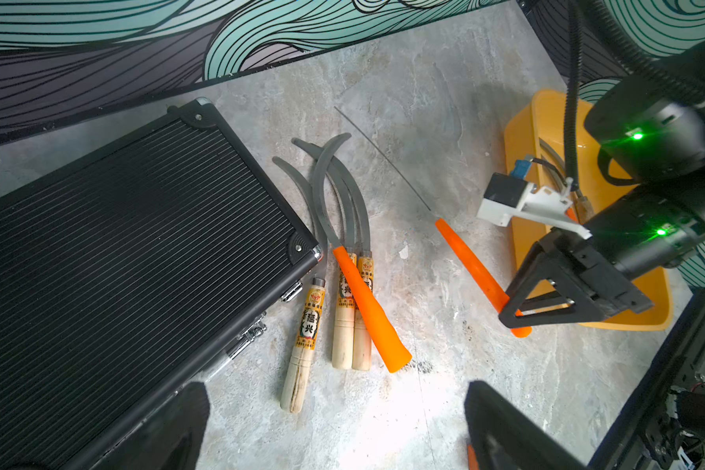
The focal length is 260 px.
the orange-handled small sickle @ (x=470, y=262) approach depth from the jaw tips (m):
0.20
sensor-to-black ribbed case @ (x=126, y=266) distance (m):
0.23
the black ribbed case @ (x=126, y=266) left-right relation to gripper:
left
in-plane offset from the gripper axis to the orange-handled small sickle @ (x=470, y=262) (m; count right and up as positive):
0.15, -0.07
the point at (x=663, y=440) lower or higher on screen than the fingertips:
lower
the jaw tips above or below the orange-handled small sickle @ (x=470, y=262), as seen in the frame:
below
